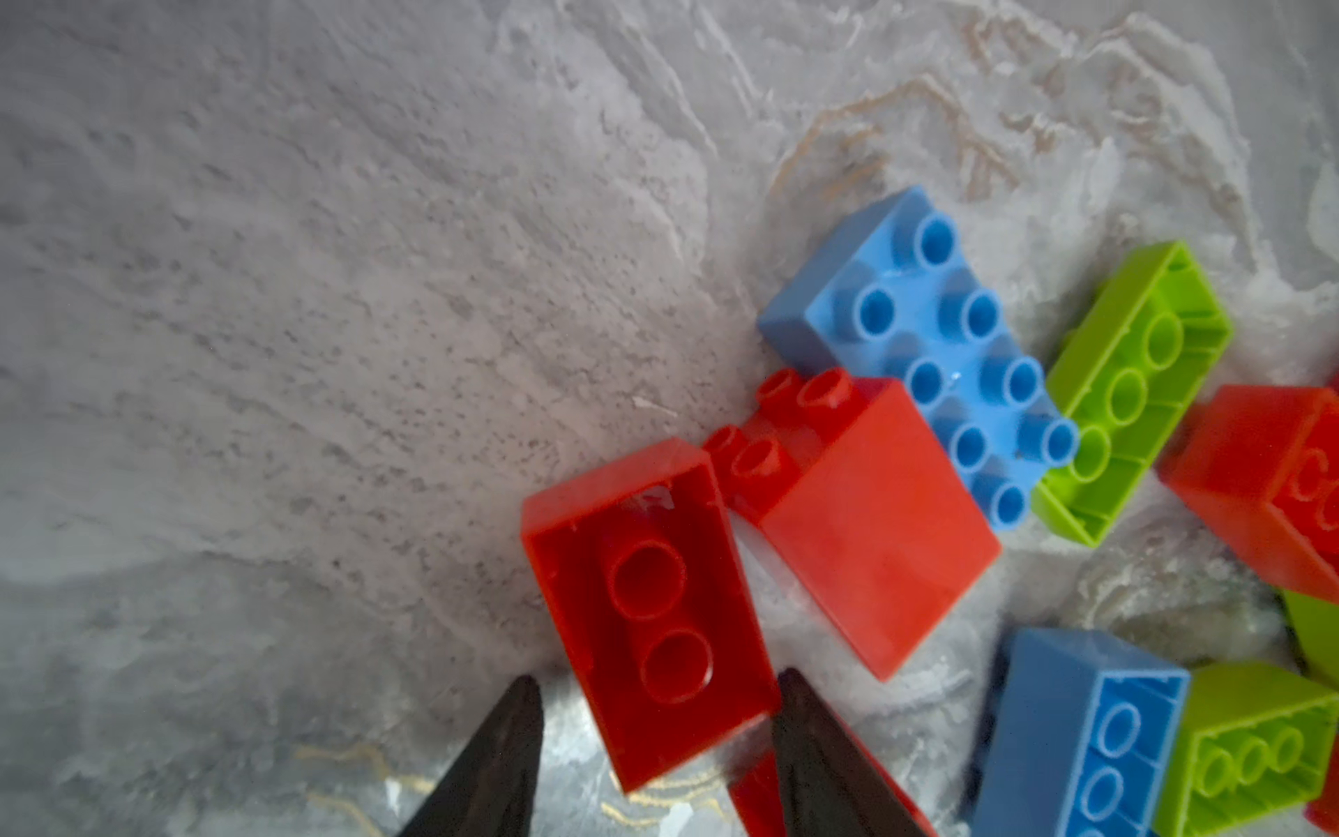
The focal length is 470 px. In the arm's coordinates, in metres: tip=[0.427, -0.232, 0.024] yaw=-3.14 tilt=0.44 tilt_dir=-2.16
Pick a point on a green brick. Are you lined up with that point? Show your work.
Green brick: pixel (1141, 353)
Going straight down, the gripper lands at: (650, 703)
Offset right in the picture ≈ 0.121 m
Offset up in the picture ≈ 0.067 m
Picture right, in the arm's axes = (cos(yaw), sin(yaw)) = (cos(-3.14), sin(-3.14)) = (-1.000, -0.002)
Picture up, in the arm's axes = (-sin(yaw), cos(yaw)) = (0.002, -1.000)
Move = offset right × picture right + offset up × picture up = 0.121 × (-1.000, -0.002) + 0.067 × (0.002, -1.000) = (-0.121, -0.067) m
Goal = tip + move = (0.427, -0.232) + (-0.121, -0.067) = (0.306, -0.299) m
Length of the move = √((-0.121)² + (-0.067)²) = 0.138 m
Lined up (within 0.02 m)? 0.138 ≥ 0.02, so no
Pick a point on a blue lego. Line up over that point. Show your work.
Blue lego: pixel (1095, 699)
Going straight down, the gripper lands at: (650, 703)
Offset right in the picture ≈ 0.103 m
Offset up in the picture ≈ -0.008 m
Picture right, in the arm's axes = (cos(yaw), sin(yaw)) = (cos(-3.14), sin(-3.14)) = (-1.000, -0.002)
Picture up, in the arm's axes = (-sin(yaw), cos(yaw)) = (0.002, -1.000)
Move = offset right × picture right + offset up × picture up = 0.103 × (-1.000, -0.002) + (-0.008) × (0.002, -1.000) = (-0.103, 0.008) m
Goal = tip + move = (0.427, -0.232) + (-0.103, 0.008) = (0.324, -0.224) m
Length of the move = √((-0.103)² + 0.008²) = 0.103 m
Lined up before moving (within 0.02 m)? 0.103 ≥ 0.02, so no
